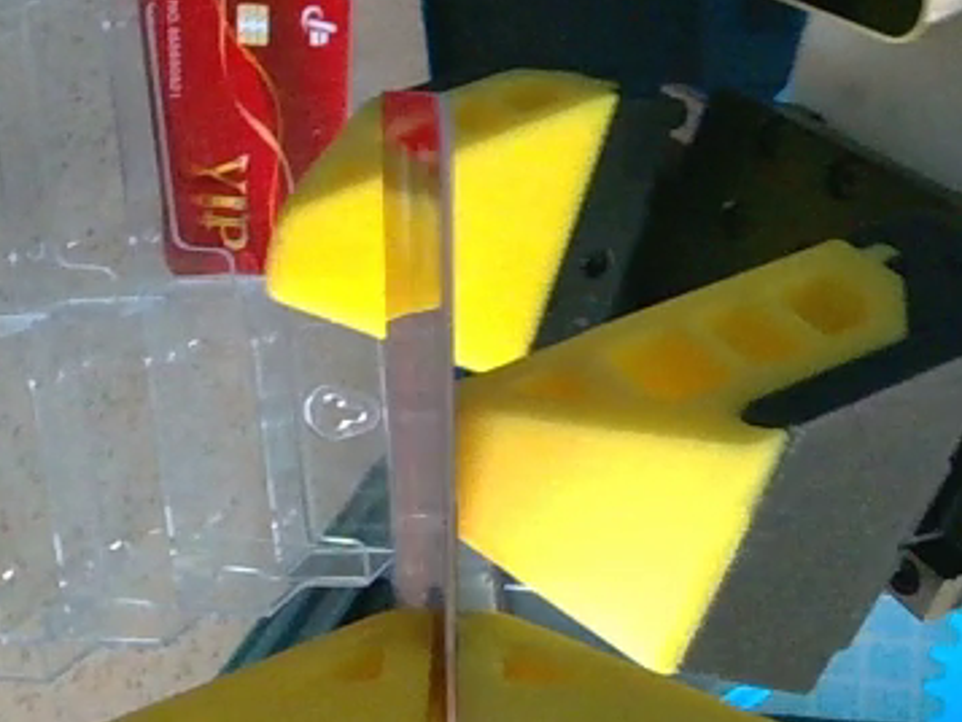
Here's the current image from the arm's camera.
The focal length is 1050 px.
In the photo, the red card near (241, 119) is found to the left of the gripper.
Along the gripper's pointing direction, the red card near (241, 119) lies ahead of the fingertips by 208 millimeters.
